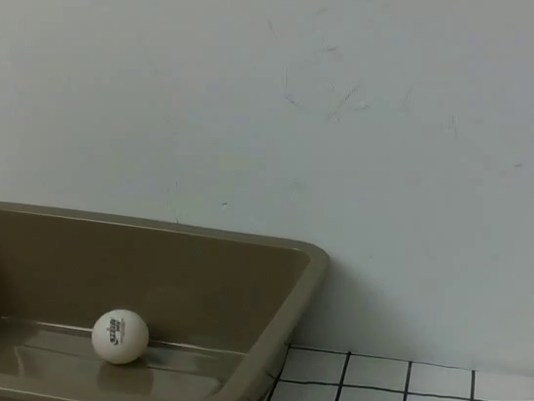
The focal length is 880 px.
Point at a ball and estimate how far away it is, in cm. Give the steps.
Position in the image: (121, 330)
Endpoints: (100, 317), (139, 356)
Apparent size = √((139 - 100)² + (356 - 317)²) = 55 px
Real size ≈ 4.1 cm
Distance = focal length · real size / apparent size = 880 · 4.1 / 55 = 65.6 cm
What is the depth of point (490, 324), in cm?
66.3
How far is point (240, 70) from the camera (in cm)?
61.4
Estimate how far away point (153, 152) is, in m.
0.66
